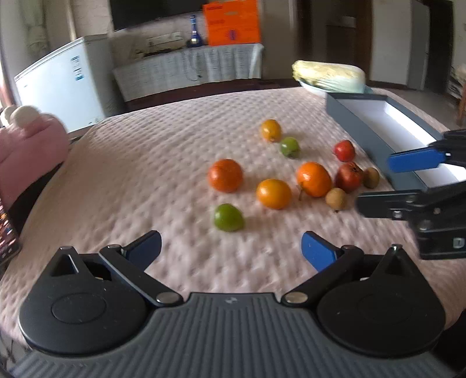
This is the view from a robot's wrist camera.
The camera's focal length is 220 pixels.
foreground pick, the yellow fruit at 271,130 vs the green fruit at 229,219: the green fruit
width across the green fruit at 229,219: 28 mm
required jaw opening for the yellow fruit at 271,130: 31 mm
